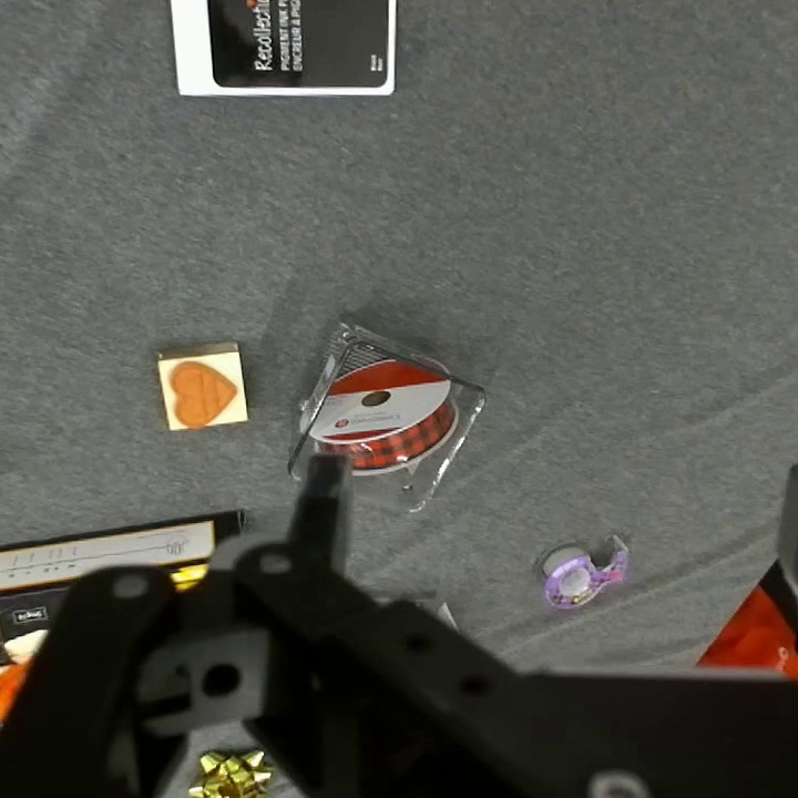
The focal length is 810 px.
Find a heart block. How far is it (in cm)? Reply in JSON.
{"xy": [202, 395], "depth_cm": 53.0}
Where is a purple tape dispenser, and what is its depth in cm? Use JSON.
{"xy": [572, 577], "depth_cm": 71.0}
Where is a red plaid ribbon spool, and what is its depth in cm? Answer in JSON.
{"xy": [387, 409], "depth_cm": 50.6}
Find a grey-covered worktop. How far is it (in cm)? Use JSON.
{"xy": [656, 220], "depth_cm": 58.1}
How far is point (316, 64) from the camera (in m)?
0.46
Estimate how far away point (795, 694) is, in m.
0.10
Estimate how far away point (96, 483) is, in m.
0.56
